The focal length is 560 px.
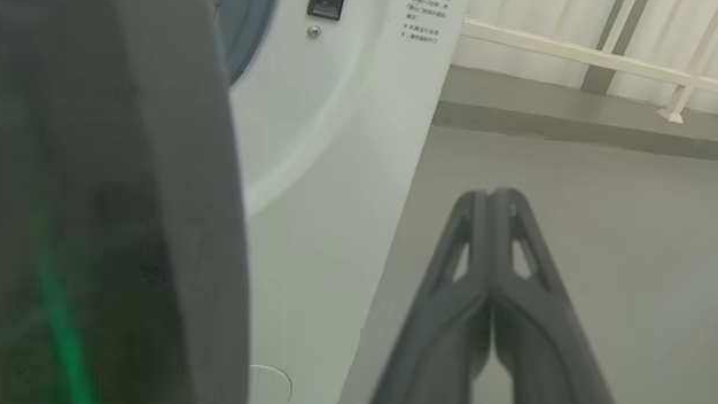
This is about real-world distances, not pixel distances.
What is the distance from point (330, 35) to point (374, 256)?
197 mm

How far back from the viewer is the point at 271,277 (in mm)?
489

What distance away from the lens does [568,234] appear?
3.473ft

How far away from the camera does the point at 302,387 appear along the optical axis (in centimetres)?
58.6

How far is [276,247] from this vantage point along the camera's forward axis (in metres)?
0.47

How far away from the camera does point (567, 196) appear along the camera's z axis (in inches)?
46.18

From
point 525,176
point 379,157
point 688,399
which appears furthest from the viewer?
point 525,176

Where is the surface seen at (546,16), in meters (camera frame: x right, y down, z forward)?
(0.447, -0.445, 1.291)

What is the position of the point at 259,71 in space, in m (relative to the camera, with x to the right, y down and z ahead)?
(-0.065, -0.087, 0.401)

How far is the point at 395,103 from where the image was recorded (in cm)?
42.1

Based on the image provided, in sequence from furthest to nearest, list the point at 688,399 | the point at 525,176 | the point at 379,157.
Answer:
the point at 525,176
the point at 688,399
the point at 379,157

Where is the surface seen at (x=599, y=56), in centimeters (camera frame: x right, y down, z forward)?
(60.4, -36.0, 133.5)

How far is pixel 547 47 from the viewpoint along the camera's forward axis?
4.307ft

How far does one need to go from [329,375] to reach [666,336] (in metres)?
0.59

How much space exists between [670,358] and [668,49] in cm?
87.6

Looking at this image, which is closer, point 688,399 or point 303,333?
point 303,333

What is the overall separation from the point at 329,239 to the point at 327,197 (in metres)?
0.04

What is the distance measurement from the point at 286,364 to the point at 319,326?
0.05 meters

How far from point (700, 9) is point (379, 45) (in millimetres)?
1277

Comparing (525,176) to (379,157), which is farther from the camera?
(525,176)

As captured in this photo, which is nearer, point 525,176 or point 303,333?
point 303,333

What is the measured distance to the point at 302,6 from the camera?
14.84 inches

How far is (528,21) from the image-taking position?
4.248 ft
